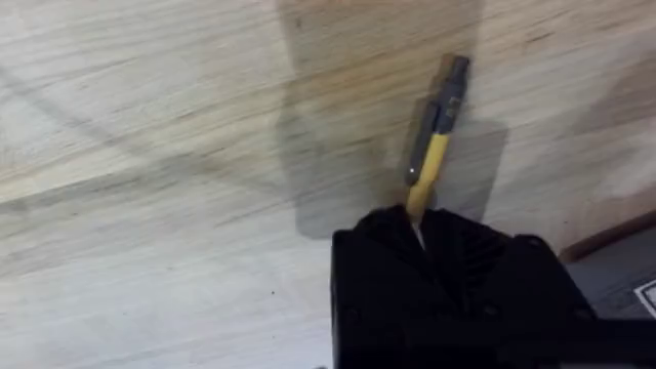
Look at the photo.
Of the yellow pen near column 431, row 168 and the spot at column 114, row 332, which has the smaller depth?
The yellow pen near column 431, row 168 is closer.
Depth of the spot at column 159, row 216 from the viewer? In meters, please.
Estimated at 0.197 m.
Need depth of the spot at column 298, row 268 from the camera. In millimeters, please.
226 mm, roughly.
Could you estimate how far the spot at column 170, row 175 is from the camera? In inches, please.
7.2 in or so.
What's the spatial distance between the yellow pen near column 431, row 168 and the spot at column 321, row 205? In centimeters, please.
Around 6.1 cm, point to point.
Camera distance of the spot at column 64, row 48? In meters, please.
The spot at column 64, row 48 sits about 0.147 m away.
